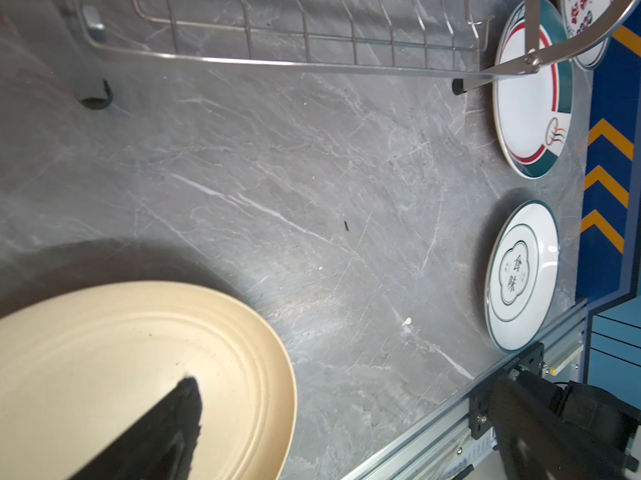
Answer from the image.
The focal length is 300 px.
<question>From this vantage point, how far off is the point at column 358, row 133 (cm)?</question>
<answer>Estimated at 25.2cm.</answer>
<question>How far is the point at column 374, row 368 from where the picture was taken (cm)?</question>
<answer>Around 30.4cm.</answer>
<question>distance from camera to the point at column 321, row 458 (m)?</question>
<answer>0.288m, roughly.</answer>
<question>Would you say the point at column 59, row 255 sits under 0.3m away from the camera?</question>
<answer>Yes</answer>
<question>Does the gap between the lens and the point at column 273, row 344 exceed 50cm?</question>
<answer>No</answer>
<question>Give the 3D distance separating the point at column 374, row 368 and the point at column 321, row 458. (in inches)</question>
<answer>approx 3.5in</answer>
